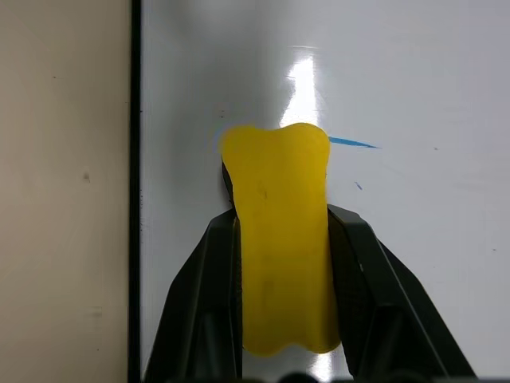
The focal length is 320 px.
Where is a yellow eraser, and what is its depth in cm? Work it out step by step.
Pixel: (280, 240)
Edges: (274, 130), (286, 347)
Size in the image = sqrt((286 - 274)^2 + (347 - 130)^2) = 217 px
Physical size: about 5.9 cm
Distance = focal length * physical size / size in the image = 320 * 5.9 / 217 = 8.7 cm
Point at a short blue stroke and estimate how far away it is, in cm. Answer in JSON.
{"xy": [352, 144], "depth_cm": 12.4}
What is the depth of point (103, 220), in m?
0.112
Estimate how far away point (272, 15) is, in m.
0.129
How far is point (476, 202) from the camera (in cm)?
12.4
